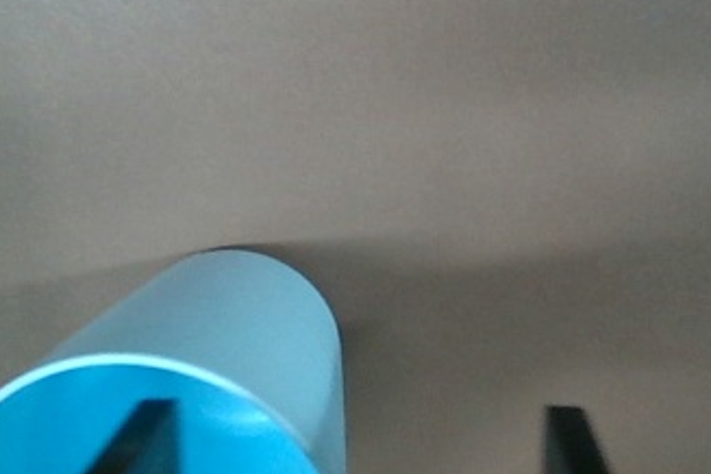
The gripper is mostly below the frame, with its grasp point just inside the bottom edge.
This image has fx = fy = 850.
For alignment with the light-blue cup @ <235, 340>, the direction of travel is left.
